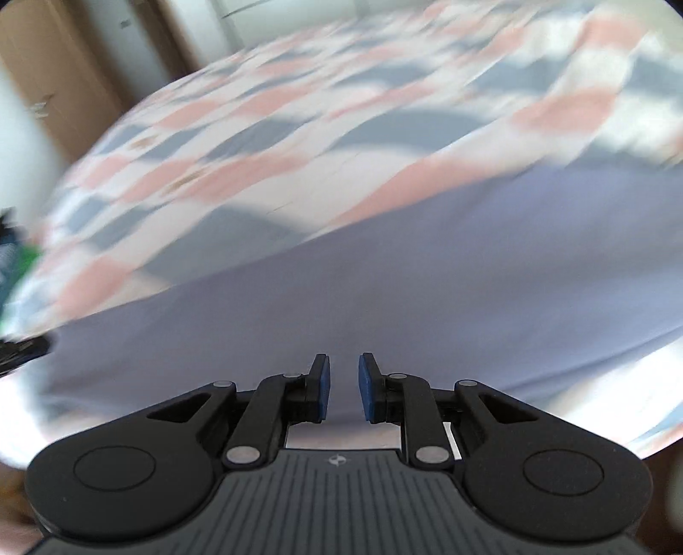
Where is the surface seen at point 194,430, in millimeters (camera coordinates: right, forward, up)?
(-33, 62, -32)

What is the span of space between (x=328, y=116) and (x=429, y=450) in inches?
18.10

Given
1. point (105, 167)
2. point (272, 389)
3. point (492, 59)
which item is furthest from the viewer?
point (105, 167)

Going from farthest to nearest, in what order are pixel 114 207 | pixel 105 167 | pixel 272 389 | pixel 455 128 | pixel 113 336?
1. pixel 105 167
2. pixel 114 207
3. pixel 455 128
4. pixel 113 336
5. pixel 272 389

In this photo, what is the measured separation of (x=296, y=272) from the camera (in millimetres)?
236

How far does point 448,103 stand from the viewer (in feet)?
1.148

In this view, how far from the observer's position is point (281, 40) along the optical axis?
0.907 m

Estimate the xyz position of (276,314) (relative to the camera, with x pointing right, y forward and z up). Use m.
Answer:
(-0.044, 0.222, -0.016)

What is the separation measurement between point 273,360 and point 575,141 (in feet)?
1.268

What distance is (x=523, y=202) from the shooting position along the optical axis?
20.7cm

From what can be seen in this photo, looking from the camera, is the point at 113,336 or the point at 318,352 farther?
the point at 113,336

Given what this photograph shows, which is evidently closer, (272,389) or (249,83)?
(272,389)

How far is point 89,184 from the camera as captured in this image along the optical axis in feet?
1.885

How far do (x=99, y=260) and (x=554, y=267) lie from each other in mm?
527

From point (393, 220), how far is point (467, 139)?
161mm

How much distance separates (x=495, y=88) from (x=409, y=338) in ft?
1.395

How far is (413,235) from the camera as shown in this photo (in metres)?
0.218

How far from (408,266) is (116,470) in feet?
0.630

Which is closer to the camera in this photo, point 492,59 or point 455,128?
point 455,128

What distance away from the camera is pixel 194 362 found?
21.6 centimetres

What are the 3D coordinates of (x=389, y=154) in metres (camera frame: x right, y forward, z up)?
(0.051, 0.308, 0.141)

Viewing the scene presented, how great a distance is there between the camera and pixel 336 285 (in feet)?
0.715

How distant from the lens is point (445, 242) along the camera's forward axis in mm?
209
